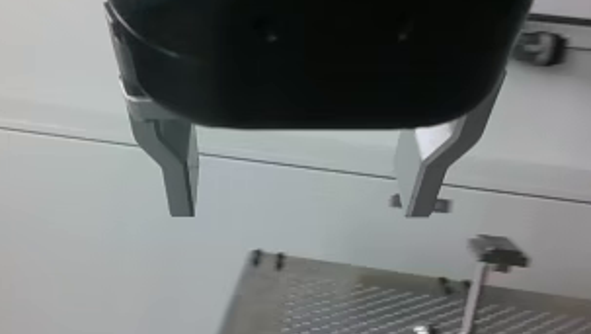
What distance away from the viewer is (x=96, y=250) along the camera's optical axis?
1297 mm

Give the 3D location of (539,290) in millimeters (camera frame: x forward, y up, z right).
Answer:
(1244, -250, 494)

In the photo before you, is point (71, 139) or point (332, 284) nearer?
point (332, 284)

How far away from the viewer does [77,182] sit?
1266 millimetres

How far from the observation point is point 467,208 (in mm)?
1212

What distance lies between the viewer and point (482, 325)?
2.190 feet

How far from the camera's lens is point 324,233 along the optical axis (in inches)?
49.07

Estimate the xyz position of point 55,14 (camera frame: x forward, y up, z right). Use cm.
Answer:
(143.3, 37.5, -59.1)

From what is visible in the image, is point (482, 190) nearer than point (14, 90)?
Yes

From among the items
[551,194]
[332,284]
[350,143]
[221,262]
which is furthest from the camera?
[350,143]

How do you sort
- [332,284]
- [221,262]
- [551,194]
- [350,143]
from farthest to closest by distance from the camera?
[350,143]
[221,262]
[551,194]
[332,284]

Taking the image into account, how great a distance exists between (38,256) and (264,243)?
520 millimetres

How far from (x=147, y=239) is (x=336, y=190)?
0.428 meters

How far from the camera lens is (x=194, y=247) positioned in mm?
1278

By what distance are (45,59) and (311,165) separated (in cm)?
74.8

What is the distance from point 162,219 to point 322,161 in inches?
14.51

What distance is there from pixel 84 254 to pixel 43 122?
0.308 meters

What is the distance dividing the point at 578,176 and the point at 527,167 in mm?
103

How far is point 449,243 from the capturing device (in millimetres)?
1230

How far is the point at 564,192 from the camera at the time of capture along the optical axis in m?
1.212

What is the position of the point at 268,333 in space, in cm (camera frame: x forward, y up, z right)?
(58.2, -16.4, -2.7)

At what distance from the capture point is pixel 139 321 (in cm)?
132.8

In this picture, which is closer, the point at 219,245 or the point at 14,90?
the point at 219,245
